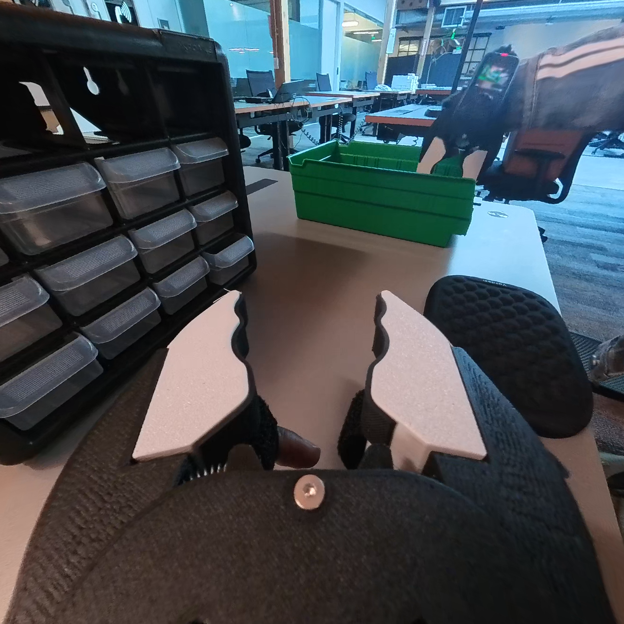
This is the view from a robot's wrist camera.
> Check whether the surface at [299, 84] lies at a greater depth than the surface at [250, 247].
yes
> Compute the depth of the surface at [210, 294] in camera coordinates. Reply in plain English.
The camera sees the surface at [210, 294] at a depth of 282 millimetres.
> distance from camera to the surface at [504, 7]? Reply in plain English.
The distance from the camera to the surface at [504, 7] is 4280 millimetres.
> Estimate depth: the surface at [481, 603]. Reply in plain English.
Looking through the camera, the surface at [481, 603] is about 38 millimetres away.
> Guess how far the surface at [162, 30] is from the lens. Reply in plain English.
The z-distance from the camera to the surface at [162, 30] is 170 millimetres.
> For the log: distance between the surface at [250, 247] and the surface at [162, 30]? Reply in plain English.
The distance separating the surface at [250, 247] and the surface at [162, 30] is roughly 171 millimetres.
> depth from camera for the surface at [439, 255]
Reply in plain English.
The camera depth at the surface at [439, 255] is 389 millimetres.
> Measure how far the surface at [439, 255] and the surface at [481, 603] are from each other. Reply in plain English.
Between the surface at [439, 255] and the surface at [481, 603], the distance is 408 millimetres.
